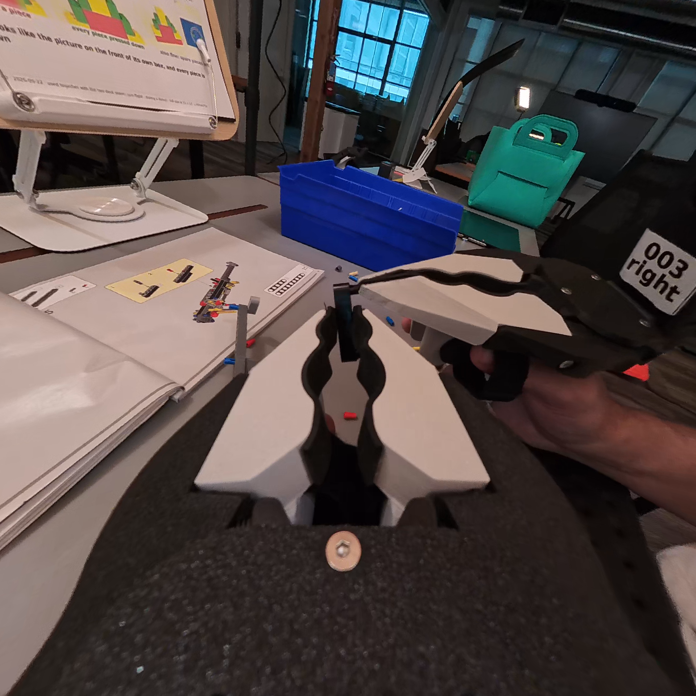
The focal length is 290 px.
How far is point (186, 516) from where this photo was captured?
5.8cm

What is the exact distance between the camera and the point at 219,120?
0.402 m

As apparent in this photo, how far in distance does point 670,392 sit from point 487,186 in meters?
2.026

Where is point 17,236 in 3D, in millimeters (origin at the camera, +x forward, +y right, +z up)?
(323, -366, 123)

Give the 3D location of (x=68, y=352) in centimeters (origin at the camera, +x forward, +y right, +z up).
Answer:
(21.4, -20.5, -0.3)

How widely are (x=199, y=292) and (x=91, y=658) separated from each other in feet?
1.070

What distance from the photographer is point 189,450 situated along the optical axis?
71 millimetres

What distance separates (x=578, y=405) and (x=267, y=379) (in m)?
0.180

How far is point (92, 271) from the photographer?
11.89 inches

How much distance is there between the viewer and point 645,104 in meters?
4.958

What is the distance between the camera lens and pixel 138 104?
313 mm

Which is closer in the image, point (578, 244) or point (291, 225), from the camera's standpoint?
point (291, 225)

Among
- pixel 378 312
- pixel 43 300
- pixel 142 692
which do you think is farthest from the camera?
pixel 378 312

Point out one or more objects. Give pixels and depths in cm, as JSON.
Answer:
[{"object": "grey beam", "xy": [241, 339], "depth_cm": 24.8}, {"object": "blue bin", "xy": [369, 222], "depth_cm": 43.0}, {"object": "open instruction booklet", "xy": [150, 324], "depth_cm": 26.7}, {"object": "black lego beam", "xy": [346, 339], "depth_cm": 14.4}, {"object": "white document stand", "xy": [102, 214], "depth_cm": 38.9}]

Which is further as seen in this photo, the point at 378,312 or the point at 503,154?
the point at 503,154

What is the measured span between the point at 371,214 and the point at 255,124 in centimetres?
48.6

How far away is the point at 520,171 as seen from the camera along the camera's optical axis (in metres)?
1.050

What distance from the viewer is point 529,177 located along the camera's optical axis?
105.5 cm
